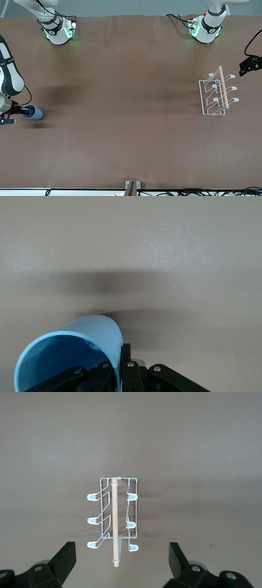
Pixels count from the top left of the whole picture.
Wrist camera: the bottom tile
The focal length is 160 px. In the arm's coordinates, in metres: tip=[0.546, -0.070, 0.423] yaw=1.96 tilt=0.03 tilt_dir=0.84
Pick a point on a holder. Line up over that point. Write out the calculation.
Holder: at (115, 522)
Spot straight below the gripper: (128, 495)
Error right in the picture ≈ -0.032 m
Error up in the picture ≈ -0.046 m
Picture right, in the arm's axes = (cos(yaw), sin(yaw)) = (cos(1.96), sin(1.96)) = (-0.379, 0.925)
Picture up, in the arm's axes = (-sin(yaw), cos(yaw)) = (-0.925, -0.379)
Move = error right × picture right + error up × picture up = -0.032 × (-0.379, 0.925) + (-0.046) × (-0.925, -0.379) = (0.055, -0.012) m
New position = tip + move = (0.546, -0.070) + (0.055, -0.012) = (0.601, -0.082) m
Length of the move = √(0.055² + (-0.012)²) = 0.056 m
Lined up before the move (within 0.02 m)? 0.056 ≥ 0.02, so no
